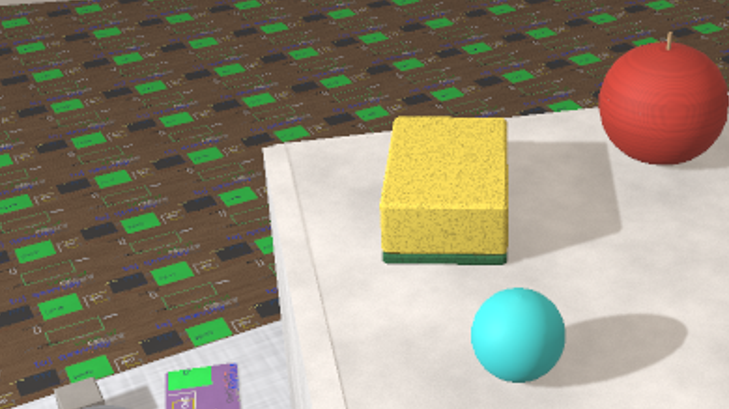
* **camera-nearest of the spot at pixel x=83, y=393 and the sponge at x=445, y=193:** the sponge at x=445, y=193
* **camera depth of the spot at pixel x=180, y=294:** 2.384 m
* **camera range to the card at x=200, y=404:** 0.837 m
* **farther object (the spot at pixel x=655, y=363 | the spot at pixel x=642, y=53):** the spot at pixel x=642, y=53
